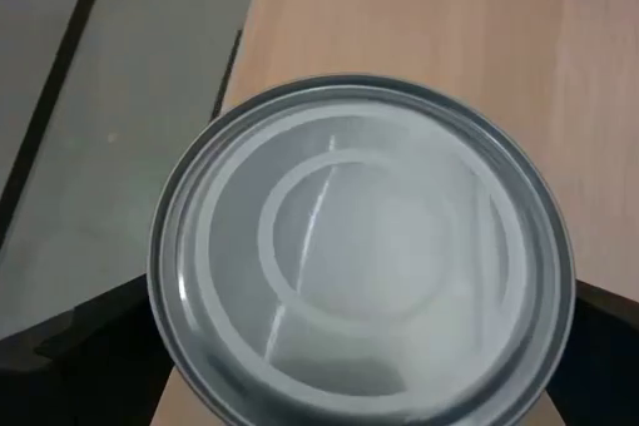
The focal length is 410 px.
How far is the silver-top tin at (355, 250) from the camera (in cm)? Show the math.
True size ≈ 8.4 cm
Endpoints: (150, 250), (569, 250)
Size in pixels = 569 - 150 = 419 px
Depth = focal length * true size / size in pixels = 410 * 8.4 / 419 = 8.2 cm
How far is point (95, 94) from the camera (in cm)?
130.6
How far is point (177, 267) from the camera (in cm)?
8.1
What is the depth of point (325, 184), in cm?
8.7
